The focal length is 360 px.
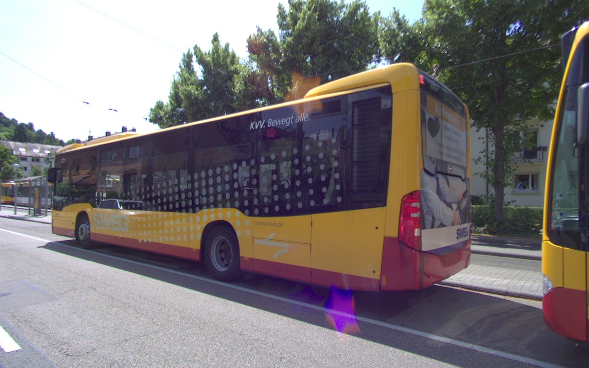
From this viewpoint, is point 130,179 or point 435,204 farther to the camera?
point 130,179

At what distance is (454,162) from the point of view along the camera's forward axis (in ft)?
16.7

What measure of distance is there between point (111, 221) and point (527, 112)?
1846 cm

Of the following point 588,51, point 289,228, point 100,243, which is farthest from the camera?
point 100,243

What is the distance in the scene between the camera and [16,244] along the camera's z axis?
10.8 metres

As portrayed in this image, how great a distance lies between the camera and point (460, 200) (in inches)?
205

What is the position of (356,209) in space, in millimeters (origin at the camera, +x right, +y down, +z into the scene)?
(771, 309, 4593)

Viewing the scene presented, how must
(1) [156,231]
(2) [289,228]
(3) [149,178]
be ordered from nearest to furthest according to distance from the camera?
(2) [289,228] < (1) [156,231] < (3) [149,178]

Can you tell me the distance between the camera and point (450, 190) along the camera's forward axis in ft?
16.0

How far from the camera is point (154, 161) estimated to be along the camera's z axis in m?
10.7

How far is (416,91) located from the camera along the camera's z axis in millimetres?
4157

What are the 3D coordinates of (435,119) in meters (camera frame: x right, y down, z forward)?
(1.75, -0.78, 4.61)

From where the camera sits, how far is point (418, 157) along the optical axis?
412 cm

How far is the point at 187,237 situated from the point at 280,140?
8.59ft

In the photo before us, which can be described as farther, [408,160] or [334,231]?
[334,231]

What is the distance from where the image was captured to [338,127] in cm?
492

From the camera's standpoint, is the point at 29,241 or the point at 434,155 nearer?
the point at 434,155

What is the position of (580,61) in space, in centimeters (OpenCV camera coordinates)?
(239, -100, 317)

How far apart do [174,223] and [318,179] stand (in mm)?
3048

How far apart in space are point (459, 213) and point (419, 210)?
142 centimetres

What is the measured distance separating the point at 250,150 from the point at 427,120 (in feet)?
11.4

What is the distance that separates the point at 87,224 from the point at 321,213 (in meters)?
7.79

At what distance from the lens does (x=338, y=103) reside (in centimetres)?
476
